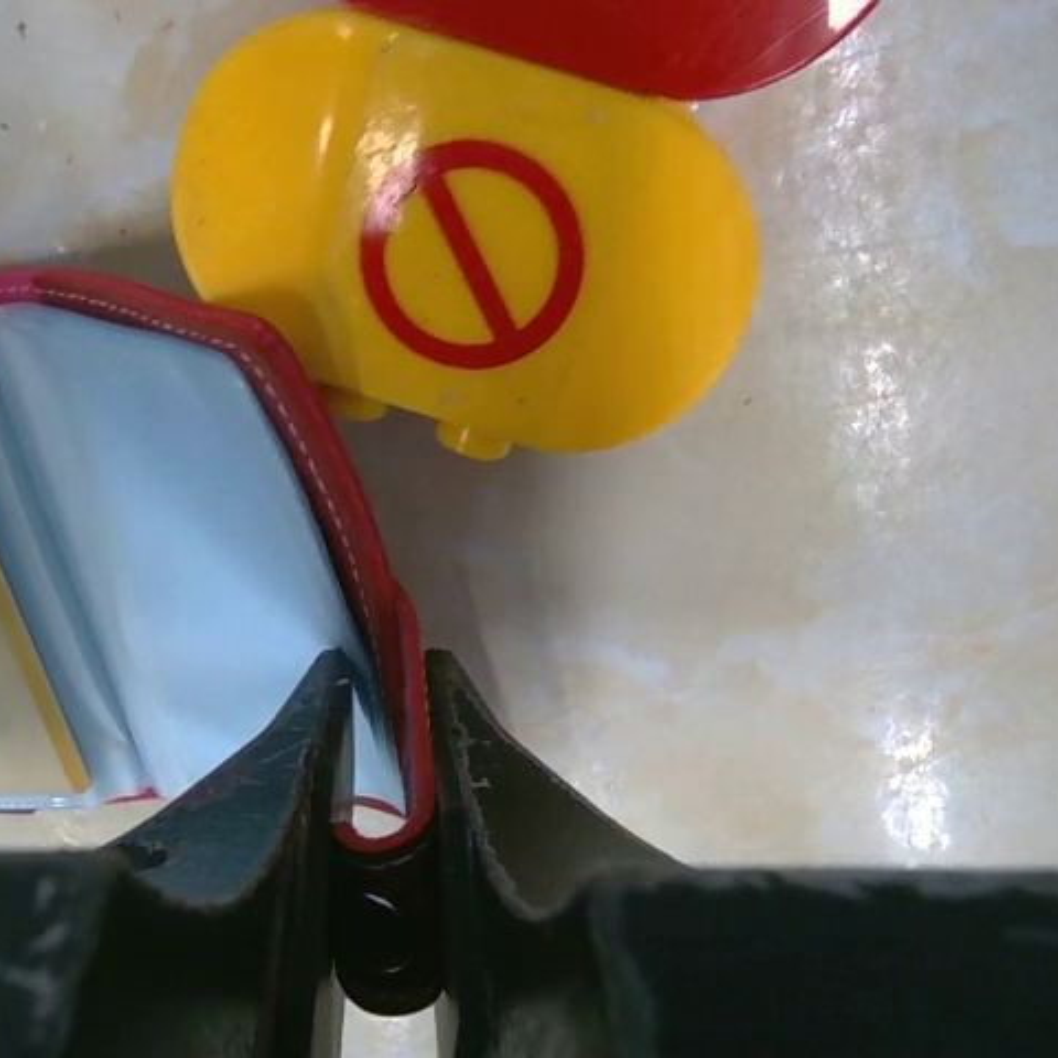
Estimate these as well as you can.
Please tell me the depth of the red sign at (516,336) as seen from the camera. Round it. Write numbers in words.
eleven centimetres

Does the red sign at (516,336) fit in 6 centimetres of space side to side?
yes

